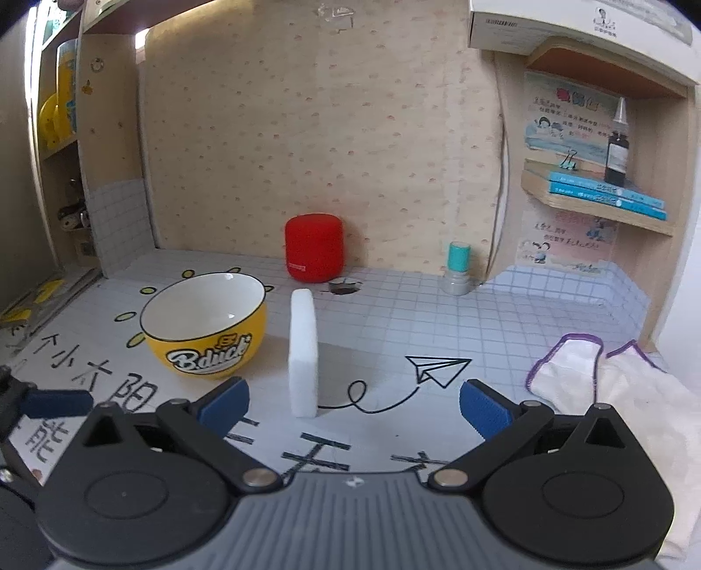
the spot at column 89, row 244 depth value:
48.4 centimetres
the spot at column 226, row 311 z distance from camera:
30.1 centimetres
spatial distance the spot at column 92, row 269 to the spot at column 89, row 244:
5.1 centimetres
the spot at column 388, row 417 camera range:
23.9 centimetres
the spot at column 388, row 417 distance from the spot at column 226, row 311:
18.2 centimetres
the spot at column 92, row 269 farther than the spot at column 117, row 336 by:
18.3 centimetres
